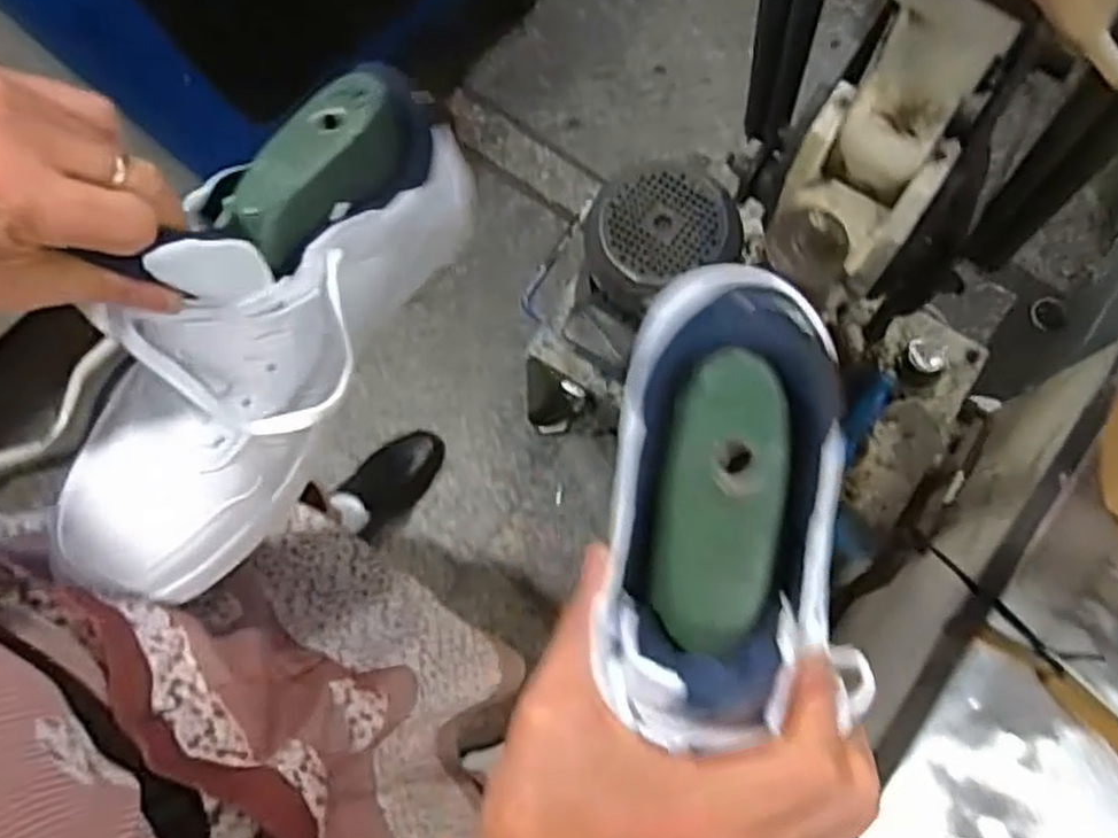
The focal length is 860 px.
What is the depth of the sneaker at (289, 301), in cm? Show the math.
Edge pixels: (406, 79), (74, 581)
Physical size parallel to the image plane ~ 27.9 cm
Size in the image = sqrt((406 - 74)**2 + (581 - 79)**2) = 602 px
Distance = focal length * physical size / size in the image = 860 * 27.9 / 602 = 39.9 cm
